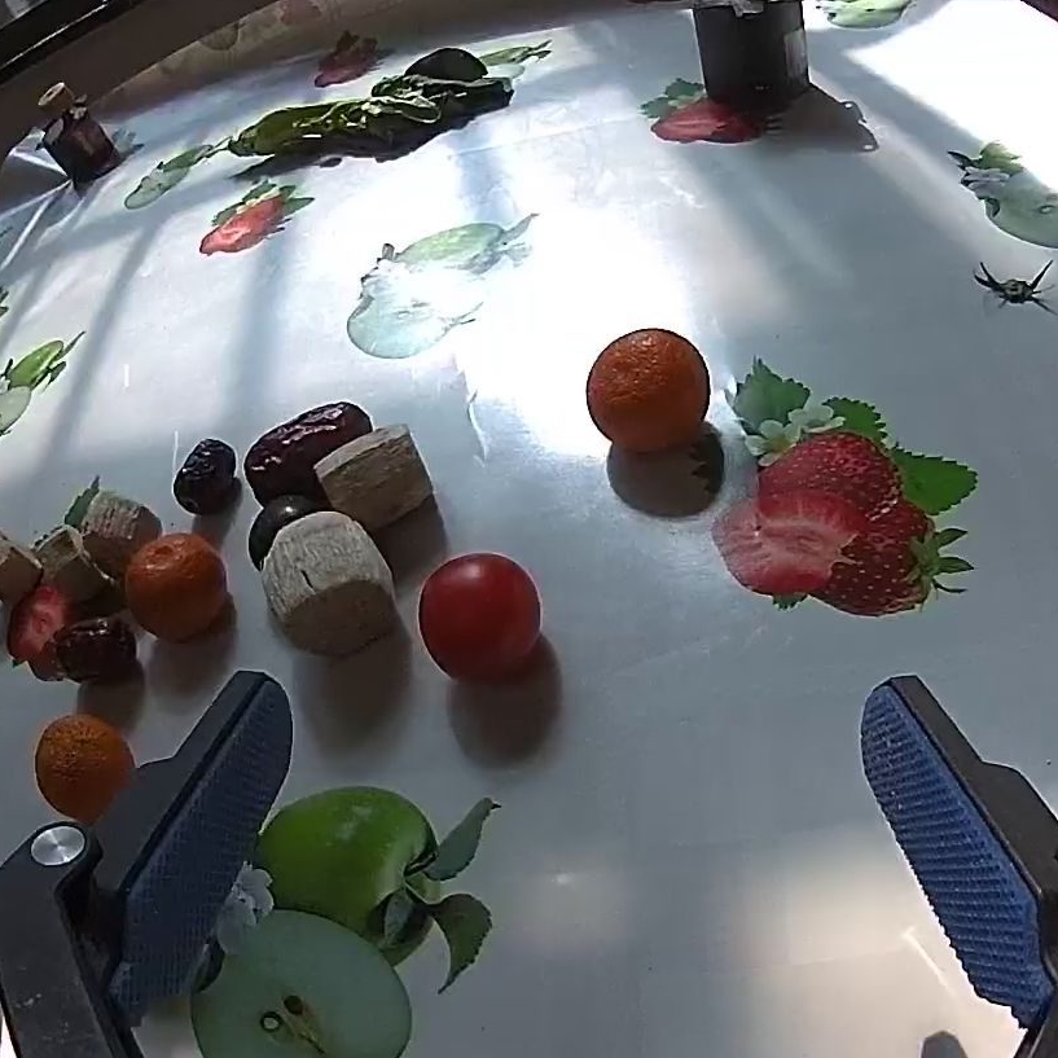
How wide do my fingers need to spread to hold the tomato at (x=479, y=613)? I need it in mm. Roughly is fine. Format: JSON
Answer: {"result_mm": 29}
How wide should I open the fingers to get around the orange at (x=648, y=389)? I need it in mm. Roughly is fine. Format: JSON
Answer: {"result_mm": 35}
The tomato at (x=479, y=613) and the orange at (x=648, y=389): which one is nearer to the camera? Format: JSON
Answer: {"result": "tomato"}
